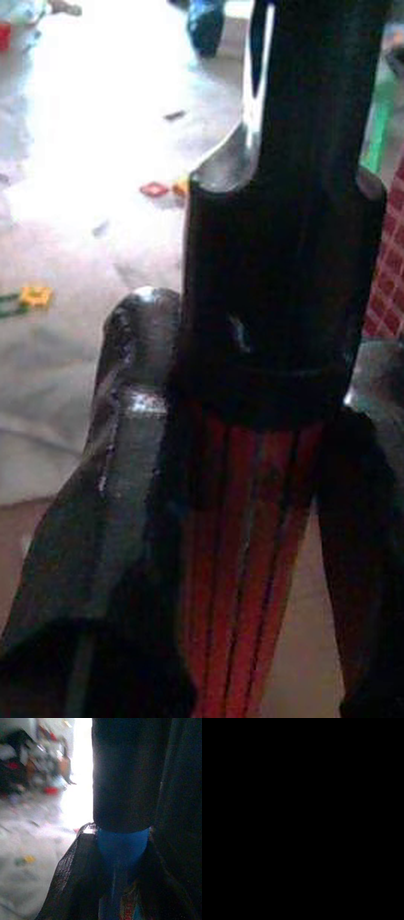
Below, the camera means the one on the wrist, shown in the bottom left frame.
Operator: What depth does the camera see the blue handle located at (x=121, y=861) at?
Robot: 6.6 cm
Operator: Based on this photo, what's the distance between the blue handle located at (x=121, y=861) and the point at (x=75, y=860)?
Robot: 1.8 cm
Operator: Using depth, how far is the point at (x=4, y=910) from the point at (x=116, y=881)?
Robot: 117.0 cm
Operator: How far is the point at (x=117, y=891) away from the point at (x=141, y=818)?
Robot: 3.4 cm
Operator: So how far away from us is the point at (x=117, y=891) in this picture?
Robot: 7.3 cm
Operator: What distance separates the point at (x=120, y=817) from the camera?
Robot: 6.0 cm
